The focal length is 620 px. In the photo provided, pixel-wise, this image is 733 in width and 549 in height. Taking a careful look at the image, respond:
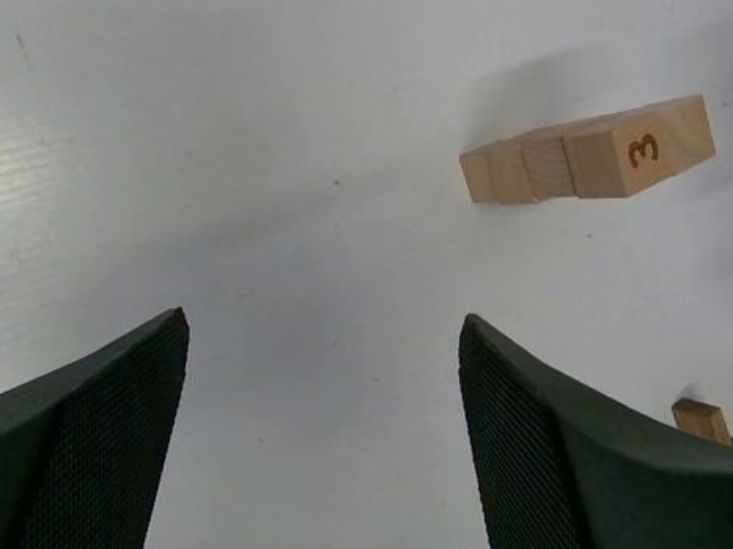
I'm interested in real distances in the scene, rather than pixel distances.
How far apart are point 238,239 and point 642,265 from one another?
286 millimetres

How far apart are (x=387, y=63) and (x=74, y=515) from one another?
0.981 ft

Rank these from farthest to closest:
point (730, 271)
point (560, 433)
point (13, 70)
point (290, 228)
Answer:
1. point (730, 271)
2. point (290, 228)
3. point (13, 70)
4. point (560, 433)

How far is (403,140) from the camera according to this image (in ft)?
1.144

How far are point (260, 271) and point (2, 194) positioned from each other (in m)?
0.124

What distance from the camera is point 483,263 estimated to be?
37.8cm

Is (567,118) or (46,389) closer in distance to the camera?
(46,389)

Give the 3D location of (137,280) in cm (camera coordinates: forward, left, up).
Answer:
(29.3, 11.0, -0.3)

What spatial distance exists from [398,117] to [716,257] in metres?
0.284

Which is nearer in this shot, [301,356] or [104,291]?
[104,291]

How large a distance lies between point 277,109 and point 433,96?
9.5 centimetres

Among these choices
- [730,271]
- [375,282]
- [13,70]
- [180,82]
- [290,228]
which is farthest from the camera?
[730,271]

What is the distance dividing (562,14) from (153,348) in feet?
1.193

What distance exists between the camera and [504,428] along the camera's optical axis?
0.353 feet

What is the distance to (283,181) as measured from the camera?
1.052 feet

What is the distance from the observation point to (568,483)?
77 millimetres

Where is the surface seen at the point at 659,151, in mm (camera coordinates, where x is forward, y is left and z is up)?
(269, -128, 54)

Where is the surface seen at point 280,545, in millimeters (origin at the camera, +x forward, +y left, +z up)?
(336, 46, -146)

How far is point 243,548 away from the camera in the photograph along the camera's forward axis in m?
0.327

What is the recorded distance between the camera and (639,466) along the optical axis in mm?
62

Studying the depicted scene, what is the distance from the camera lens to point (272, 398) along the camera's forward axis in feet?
1.074

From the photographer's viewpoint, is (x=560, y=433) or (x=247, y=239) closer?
(x=560, y=433)

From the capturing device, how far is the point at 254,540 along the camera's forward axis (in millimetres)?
329
